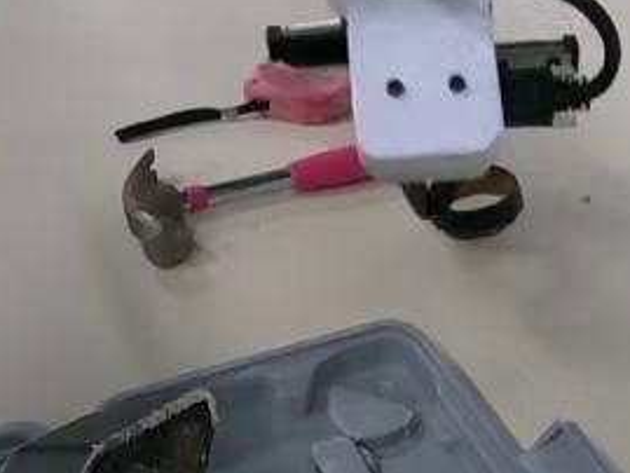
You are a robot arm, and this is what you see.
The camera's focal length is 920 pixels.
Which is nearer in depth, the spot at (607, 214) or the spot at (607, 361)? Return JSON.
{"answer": "spot at (607, 361)"}

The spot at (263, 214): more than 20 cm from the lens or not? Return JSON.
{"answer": true}

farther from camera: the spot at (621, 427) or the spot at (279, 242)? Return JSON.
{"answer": "spot at (279, 242)"}

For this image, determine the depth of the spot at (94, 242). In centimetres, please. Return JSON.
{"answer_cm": 41.9}

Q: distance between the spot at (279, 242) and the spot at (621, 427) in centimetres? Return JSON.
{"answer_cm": 17.1}

